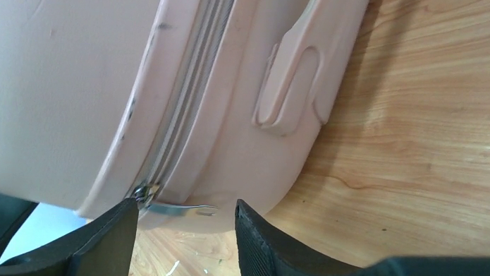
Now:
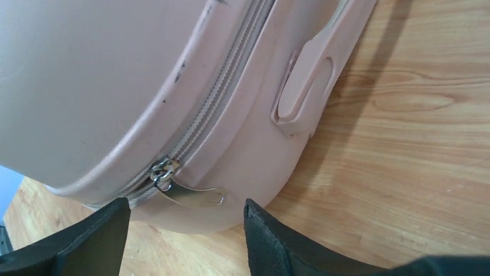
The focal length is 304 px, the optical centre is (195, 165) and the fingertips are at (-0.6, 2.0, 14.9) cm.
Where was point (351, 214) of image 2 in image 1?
[414, 142]
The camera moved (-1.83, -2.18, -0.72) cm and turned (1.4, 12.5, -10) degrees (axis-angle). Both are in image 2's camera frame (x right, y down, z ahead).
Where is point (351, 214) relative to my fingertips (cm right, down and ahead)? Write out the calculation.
Same point in image 1: (414, 142)
Lens distortion: small
With the camera's turn undone = (414, 142) rotated by (-1.4, -12.5, 10) degrees = (326, 180)
Shift in y = 180 - 214 = -34 px
Pixels from centre = 180 - 165 = 15 px
Depth = (focal length · move down - pixels from centre · move ahead) / shift = (304 · (-2.18) - 15 · (-0.72)) / (-34) = (-662.72 - (-10.8)) / (-34) = -651.92 / (-34) = 19.2 cm
Right of the camera = (x - centre x) · depth / focal length = (351 - 195) · 19.2 / 304 = 9.9 cm
Down from the camera = (y - centre y) · depth / focal length = (214 - 165) · 19.2 / 304 = 3.1 cm
From the fingertips = (right, down, depth) - fingertips = (9.9, 3.1, 19.2) - (-0.6, 2.0, 14.9) = (10.5, 1.1, 4.3) cm
Between the fingers? no
